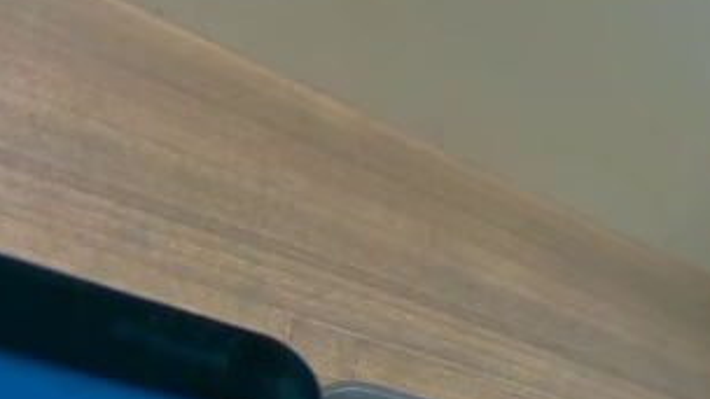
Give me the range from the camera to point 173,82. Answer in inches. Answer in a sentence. Seen from the camera, point 173,82 lies at a depth of 20.5 in.
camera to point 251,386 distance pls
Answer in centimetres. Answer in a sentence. Along the camera's viewing axis, point 251,386 is 30.8 cm out.
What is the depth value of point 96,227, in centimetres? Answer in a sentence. From the lens, point 96,227 is about 37.6 cm away.
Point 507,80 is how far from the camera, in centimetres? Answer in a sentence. In this image, the depth of point 507,80 is roughly 62.7 cm.
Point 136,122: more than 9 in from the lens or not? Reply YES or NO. YES
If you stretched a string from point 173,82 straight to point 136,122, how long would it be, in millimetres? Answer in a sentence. The estimated distance from point 136,122 to point 173,82 is 66 mm.
